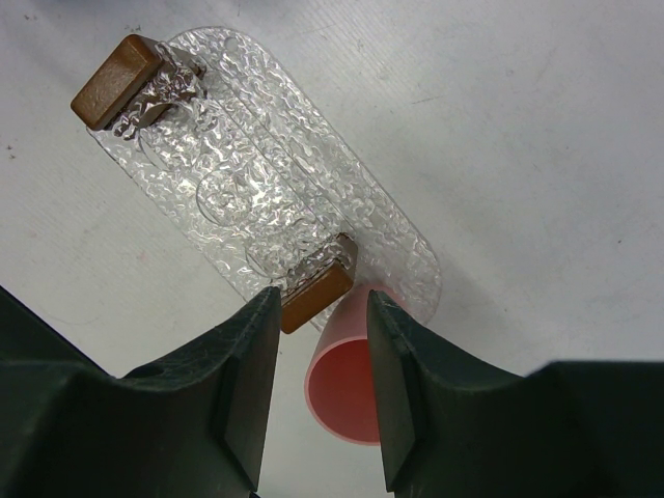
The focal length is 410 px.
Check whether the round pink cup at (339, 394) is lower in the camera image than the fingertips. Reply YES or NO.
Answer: YES
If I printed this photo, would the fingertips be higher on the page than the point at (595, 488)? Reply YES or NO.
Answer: YES
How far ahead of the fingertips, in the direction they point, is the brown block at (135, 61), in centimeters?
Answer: About 13.9 cm
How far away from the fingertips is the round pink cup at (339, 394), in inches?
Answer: About 5.8 in
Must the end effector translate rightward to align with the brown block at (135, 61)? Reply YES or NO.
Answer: NO
